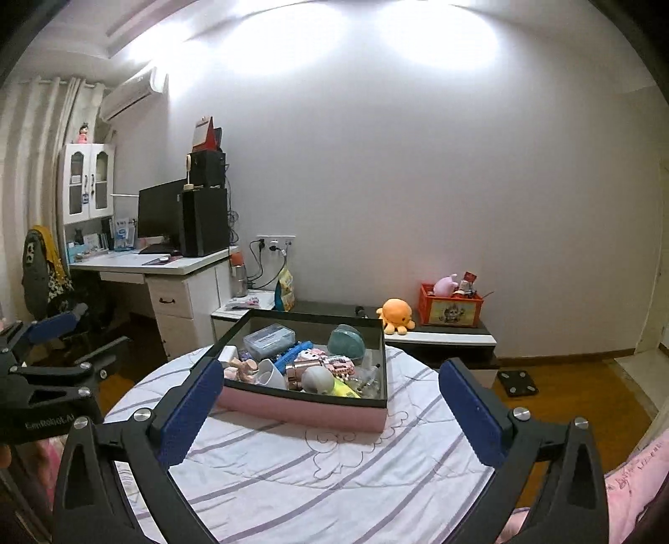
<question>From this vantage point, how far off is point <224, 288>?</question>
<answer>It's 140.8 cm away.</answer>
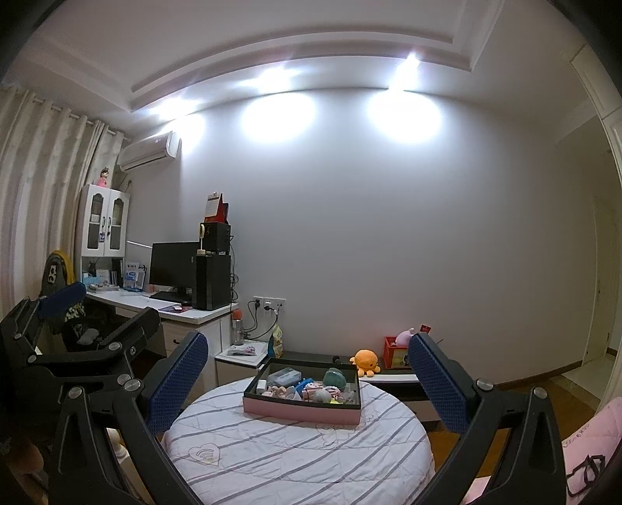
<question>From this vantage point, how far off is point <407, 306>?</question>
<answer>It's 156.8 cm away.</answer>
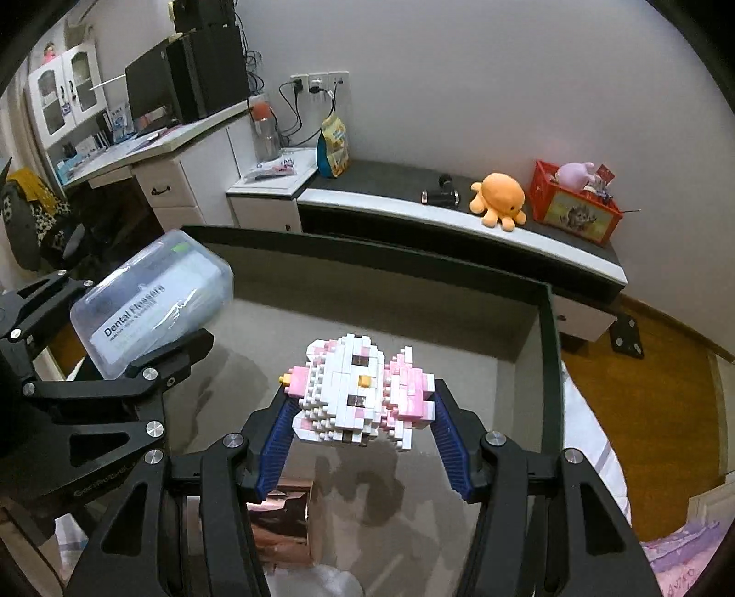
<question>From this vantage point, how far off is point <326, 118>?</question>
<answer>It's 91.9 cm away.</answer>
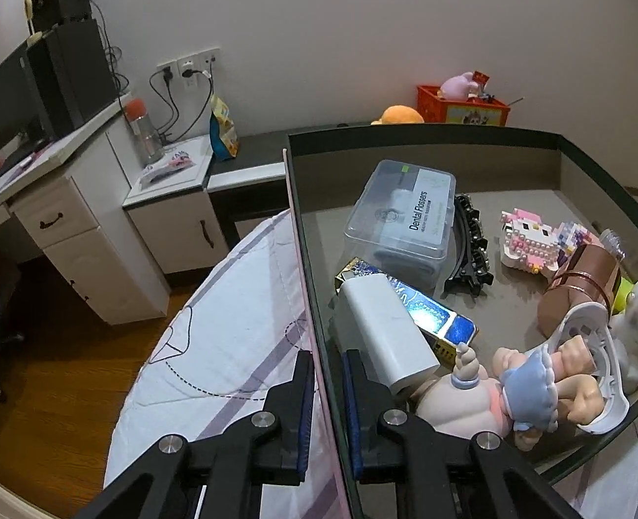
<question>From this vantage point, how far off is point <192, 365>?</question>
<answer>It's 14.9 cm away.</answer>
